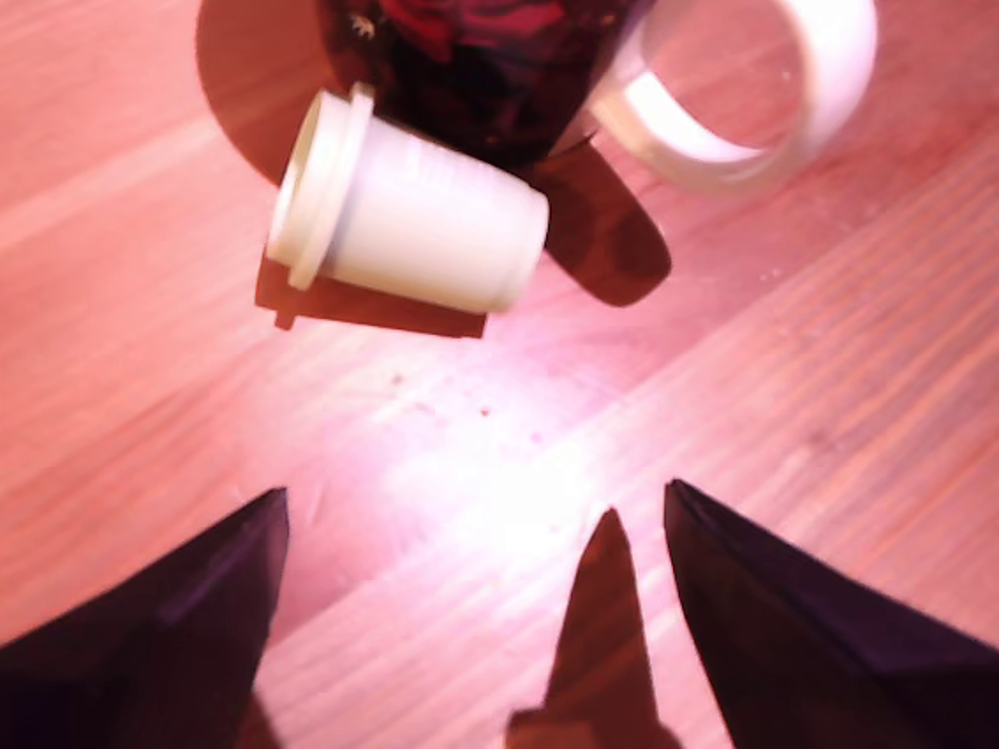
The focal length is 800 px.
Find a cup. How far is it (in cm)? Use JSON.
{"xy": [495, 18], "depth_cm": 12.2}
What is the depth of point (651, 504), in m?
0.154
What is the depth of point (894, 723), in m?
0.072
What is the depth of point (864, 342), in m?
0.172
